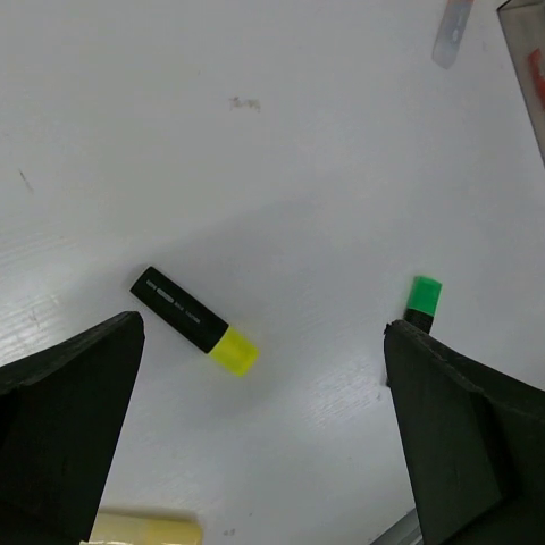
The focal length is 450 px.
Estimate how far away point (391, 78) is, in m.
0.420
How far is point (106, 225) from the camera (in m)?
0.318
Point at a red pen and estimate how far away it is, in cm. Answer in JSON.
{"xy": [543, 84], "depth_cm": 49.7}
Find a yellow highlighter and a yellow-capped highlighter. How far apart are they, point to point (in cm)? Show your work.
Yellow highlighter: at (111, 528), depth ≈ 29.8 cm
Yellow-capped highlighter: at (215, 337), depth ≈ 32.7 cm
Gap in the image plane ≈ 14.2 cm
Depth gap = 32.7 − 29.8 = 2.9 cm
Total distance = √(gap in the image plane² + depth gap²) = √(14.2² + 2.9²) = 14.5 cm
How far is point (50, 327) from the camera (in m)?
0.301
